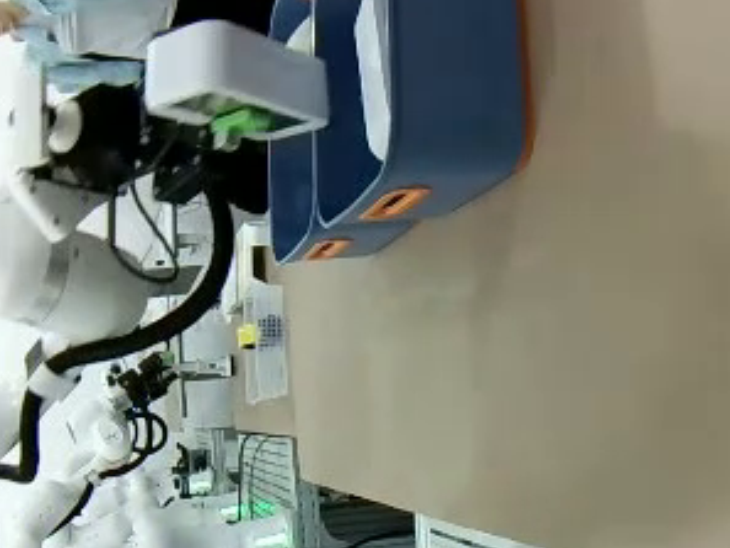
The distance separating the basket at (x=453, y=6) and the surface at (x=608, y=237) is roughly 18.2 cm.
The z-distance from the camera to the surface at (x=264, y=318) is 212.5 cm.
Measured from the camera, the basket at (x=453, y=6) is 53.5 cm away.
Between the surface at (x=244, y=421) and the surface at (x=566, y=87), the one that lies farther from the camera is the surface at (x=244, y=421).
